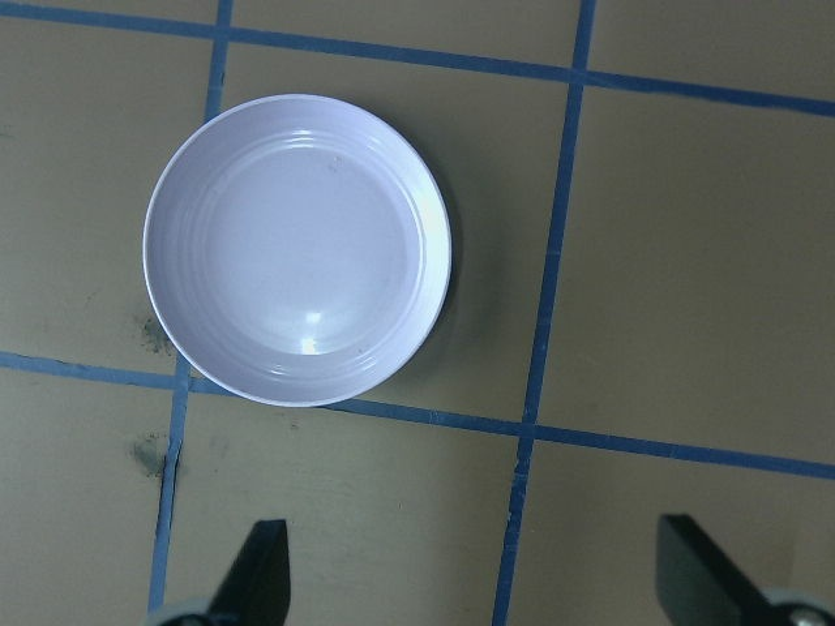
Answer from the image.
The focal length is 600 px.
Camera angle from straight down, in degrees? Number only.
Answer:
4
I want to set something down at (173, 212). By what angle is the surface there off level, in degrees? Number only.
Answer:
34
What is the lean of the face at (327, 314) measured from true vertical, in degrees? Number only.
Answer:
89
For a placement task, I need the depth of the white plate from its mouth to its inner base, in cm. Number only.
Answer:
2.2
